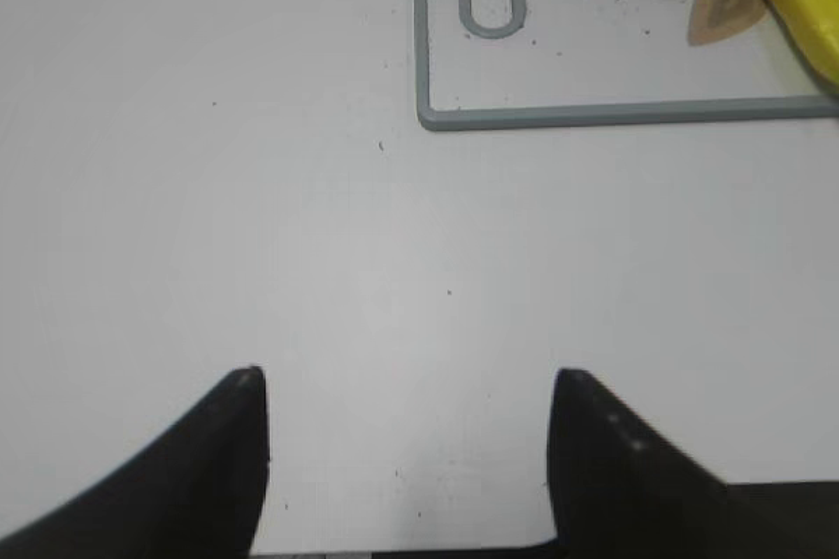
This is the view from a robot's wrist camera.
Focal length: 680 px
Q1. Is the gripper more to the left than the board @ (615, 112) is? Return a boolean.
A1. true

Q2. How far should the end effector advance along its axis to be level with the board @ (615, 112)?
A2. 287 mm

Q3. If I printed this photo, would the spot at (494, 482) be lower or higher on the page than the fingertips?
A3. lower

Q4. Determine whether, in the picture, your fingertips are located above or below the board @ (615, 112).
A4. below

